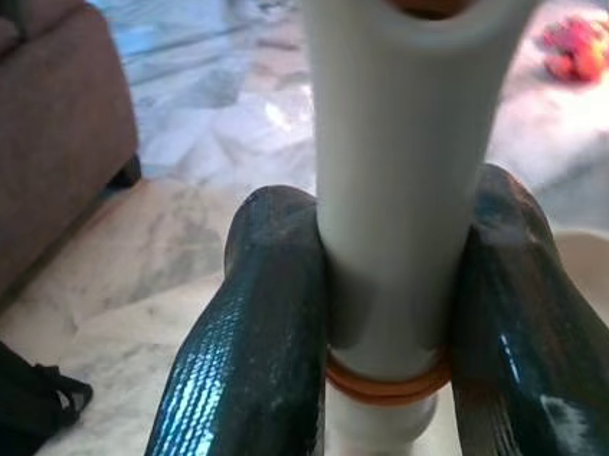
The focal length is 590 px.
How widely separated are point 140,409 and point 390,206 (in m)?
1.049

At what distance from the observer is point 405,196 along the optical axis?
68 mm

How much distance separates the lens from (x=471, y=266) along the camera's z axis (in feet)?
0.248

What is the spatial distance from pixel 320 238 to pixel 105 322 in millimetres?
1202

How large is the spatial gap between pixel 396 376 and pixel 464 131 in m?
0.044

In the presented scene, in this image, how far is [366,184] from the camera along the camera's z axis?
6.8cm

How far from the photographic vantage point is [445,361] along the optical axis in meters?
0.093

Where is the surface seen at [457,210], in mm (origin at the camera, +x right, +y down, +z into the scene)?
(19, -2, 71)

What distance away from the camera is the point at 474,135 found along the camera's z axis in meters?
0.065

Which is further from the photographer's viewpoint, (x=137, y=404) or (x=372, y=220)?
(x=137, y=404)

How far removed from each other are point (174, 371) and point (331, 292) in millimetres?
25

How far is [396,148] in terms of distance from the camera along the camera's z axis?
0.209 ft

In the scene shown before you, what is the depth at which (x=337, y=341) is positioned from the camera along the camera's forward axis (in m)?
0.088

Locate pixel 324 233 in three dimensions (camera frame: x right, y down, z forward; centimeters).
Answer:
(0.3, 0.1, 7.8)

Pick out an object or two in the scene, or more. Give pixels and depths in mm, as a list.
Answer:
- broom handle (402, 124): 62 mm

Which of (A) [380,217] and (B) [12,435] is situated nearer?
(A) [380,217]

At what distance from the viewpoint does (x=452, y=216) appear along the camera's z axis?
0.072 m

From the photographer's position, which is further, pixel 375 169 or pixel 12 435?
pixel 12 435
